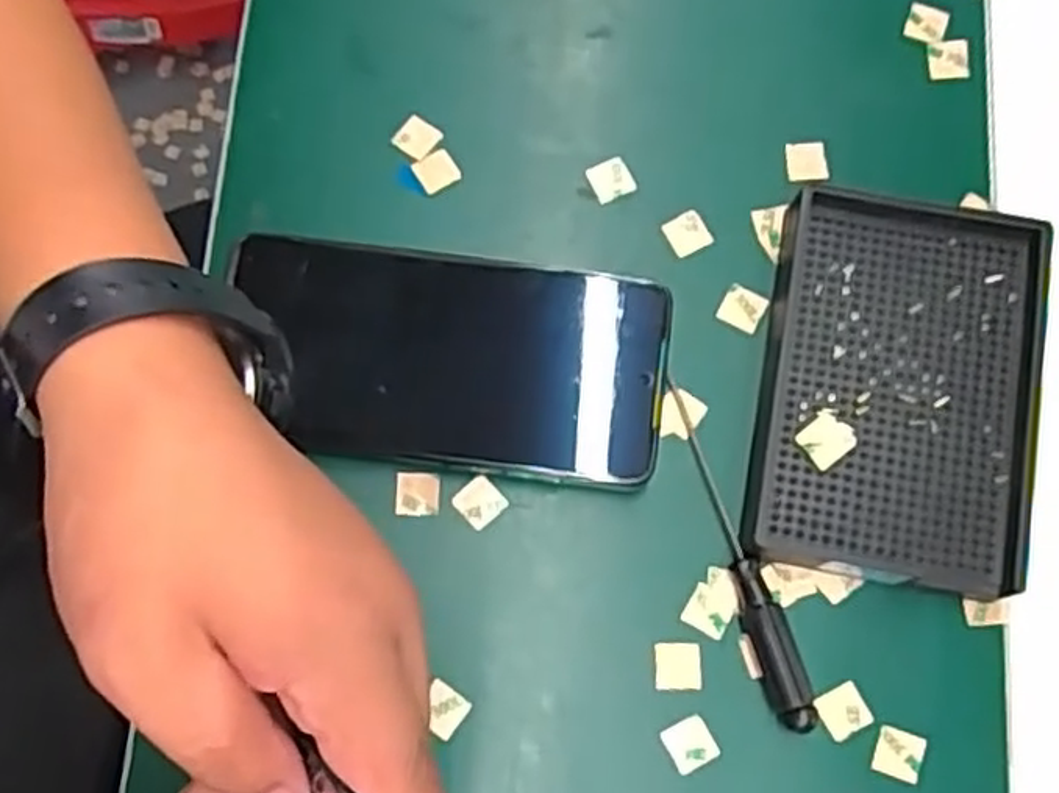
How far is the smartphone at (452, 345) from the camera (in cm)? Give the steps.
Edge pixels: (231, 276), (671, 328)
Real size across the view: about 16.0 cm
Size in the image = sqrt((671 - 231)^2 + (328 - 276)^2) = 443 px
Focal length: about 1000 px
Depth = focal length * real size / size in the image = 1000 * 16.0 / 443 = 36.1 cm
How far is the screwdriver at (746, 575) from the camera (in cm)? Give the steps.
Edge pixels: (676, 383), (804, 733)
Real size across the view: about 13.0 cm
Size in the image = sqrt((804 - 676)^2 + (733 - 383)^2) = 373 px
Depth = focal length * real size / size in the image = 1000 * 13.0 / 373 = 34.9 cm
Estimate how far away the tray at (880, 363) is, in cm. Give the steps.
Edge pixels: (929, 204), (877, 581)
Real size across the view: about 13.7 cm
Size in the image = sqrt((929 - 877)^2 + (581 - 204)^2) = 381 px
Depth = focal length * real size / size in the image = 1000 * 13.7 / 381 = 36.0 cm
